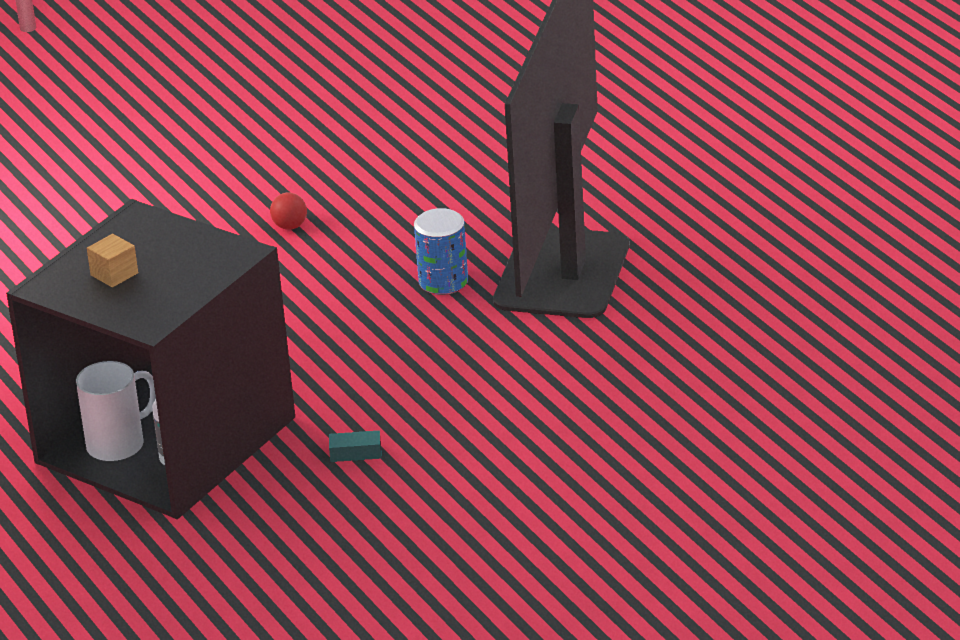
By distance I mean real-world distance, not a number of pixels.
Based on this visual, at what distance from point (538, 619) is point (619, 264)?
0.81 metres

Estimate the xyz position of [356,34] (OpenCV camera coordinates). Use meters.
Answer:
(-0.208, -0.481, 5.458)

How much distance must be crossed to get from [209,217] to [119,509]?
0.73 meters

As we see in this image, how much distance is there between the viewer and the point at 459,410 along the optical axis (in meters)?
4.56

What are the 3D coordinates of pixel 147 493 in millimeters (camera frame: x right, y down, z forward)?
(-454, 237, 4426)

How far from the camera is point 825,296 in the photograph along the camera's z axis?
4.74 metres

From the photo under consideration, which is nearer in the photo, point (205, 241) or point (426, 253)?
point (205, 241)

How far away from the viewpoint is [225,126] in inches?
206.05

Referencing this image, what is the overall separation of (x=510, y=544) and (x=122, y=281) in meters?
0.63

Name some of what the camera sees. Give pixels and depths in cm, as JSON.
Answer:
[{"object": "block", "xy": [112, 260], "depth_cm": 432.6}, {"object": "ball", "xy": [288, 211], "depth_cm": 493.3}]

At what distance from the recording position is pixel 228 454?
4449 mm

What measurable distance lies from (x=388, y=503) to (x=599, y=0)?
1.41m

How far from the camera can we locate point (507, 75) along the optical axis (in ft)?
17.45

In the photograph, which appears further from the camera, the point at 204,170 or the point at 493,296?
the point at 204,170

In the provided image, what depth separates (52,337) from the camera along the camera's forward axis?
4450 millimetres

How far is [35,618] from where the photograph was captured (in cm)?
423.3

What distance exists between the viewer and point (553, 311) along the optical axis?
4.73 metres
